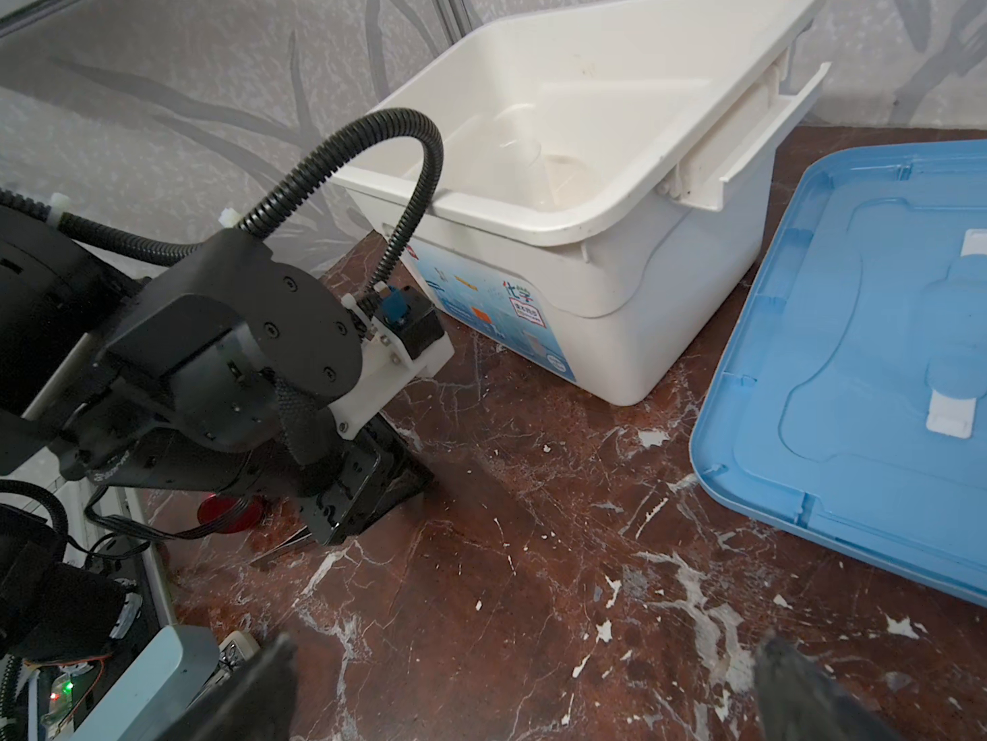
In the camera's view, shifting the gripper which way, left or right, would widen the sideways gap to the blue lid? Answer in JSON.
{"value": "left"}
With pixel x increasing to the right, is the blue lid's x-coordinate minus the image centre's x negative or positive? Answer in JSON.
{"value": "positive"}
